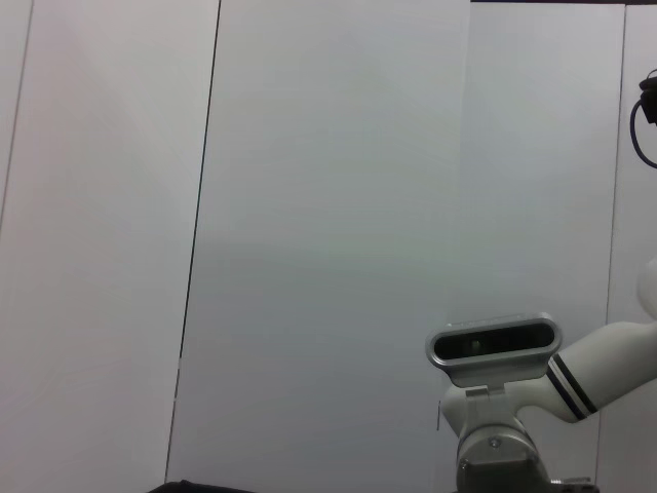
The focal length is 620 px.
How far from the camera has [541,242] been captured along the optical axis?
947 mm

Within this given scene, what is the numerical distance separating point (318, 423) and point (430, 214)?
35.8cm

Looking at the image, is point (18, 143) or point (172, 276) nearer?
point (18, 143)

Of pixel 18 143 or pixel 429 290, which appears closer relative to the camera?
pixel 18 143

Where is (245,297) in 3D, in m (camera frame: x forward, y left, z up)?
(0.954, 0.116, -0.074)

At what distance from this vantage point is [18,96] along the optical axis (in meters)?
0.650

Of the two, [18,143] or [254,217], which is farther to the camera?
[254,217]

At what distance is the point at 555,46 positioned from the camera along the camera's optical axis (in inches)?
38.55

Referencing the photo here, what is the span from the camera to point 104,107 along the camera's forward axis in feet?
2.561

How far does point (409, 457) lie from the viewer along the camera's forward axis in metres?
0.920

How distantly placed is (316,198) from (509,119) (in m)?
0.321

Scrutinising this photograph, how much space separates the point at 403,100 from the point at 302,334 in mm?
396

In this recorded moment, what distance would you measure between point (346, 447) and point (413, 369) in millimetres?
151

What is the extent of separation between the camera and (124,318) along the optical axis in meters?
0.822

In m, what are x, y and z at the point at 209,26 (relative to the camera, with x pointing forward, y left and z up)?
(1.000, 0.177, 0.354)

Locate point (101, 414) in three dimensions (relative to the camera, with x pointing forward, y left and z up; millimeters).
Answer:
(777, 271, -204)

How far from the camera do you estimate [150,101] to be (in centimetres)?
87.3

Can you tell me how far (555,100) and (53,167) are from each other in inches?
28.46

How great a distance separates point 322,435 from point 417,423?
0.461 feet

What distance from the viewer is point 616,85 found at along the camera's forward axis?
0.968 m

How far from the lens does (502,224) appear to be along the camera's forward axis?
0.951 meters
